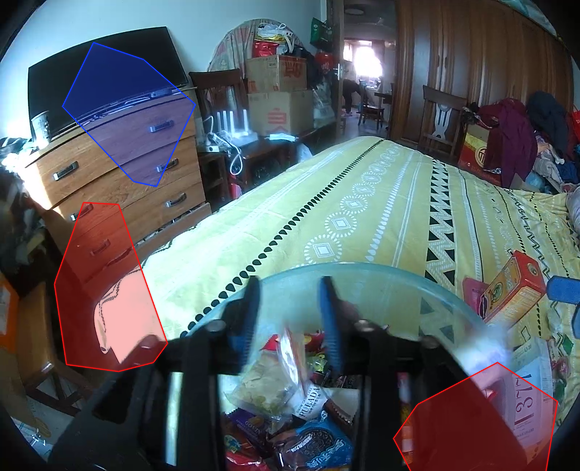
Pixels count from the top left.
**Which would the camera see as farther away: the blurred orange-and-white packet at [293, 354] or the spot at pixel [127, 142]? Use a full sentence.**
Between the blurred orange-and-white packet at [293, 354] and the spot at pixel [127, 142], the object deeper in the scene is the spot at pixel [127, 142].

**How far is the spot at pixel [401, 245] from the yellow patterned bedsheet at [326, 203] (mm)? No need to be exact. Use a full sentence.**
The 3D distance between the spot at pixel [401, 245] and the yellow patterned bedsheet at [326, 203] comes to 212 millimeters.

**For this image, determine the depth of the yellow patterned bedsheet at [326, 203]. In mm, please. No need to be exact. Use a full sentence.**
The camera sees the yellow patterned bedsheet at [326, 203] at a depth of 547 millimeters.

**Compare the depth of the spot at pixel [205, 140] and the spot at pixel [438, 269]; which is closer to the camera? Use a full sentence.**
Weighing the spot at pixel [205, 140] against the spot at pixel [438, 269] for camera distance, the nearer is the spot at pixel [438, 269].

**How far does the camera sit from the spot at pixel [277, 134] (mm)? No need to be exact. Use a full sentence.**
The spot at pixel [277, 134] has a depth from the camera of 1370 millimeters.

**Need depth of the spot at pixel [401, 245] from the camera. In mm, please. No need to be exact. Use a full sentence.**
The distance from the camera to the spot at pixel [401, 245] is 433 millimeters.

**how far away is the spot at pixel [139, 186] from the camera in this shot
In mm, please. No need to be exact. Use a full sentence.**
From the viewpoint of this photo, the spot at pixel [139, 186] is 750 millimeters away.

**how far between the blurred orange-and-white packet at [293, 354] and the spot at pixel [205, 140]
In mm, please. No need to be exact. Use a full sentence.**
The vector from the blurred orange-and-white packet at [293, 354] to the spot at pixel [205, 140] has a length of 1164 millimeters.

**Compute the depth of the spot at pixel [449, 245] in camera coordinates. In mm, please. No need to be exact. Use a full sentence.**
The depth at the spot at pixel [449, 245] is 438 millimeters.

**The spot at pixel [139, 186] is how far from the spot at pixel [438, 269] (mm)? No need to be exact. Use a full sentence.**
The real-world distance between the spot at pixel [438, 269] and the spot at pixel [139, 186] is approximately 1018 millimeters.

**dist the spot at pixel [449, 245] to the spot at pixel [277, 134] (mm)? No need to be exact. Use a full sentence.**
The vector from the spot at pixel [449, 245] to the spot at pixel [277, 134] has a length of 1236 millimeters.

